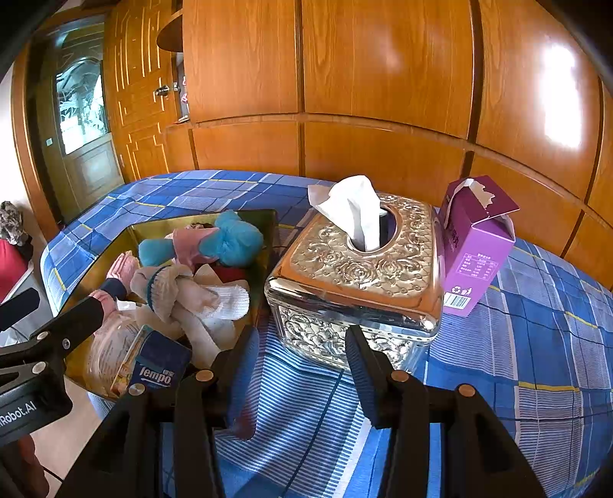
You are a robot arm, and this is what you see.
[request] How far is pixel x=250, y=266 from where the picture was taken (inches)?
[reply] Approximately 11.1in.
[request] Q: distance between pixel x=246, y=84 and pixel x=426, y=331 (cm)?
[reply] Approximately 63.1cm.
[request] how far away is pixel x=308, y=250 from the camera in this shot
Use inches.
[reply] Approximately 6.6in.
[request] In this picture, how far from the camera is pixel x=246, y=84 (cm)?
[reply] Approximately 44.7cm.
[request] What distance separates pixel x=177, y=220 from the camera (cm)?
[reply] Approximately 32.6cm.
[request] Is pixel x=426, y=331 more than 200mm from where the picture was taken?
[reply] No.
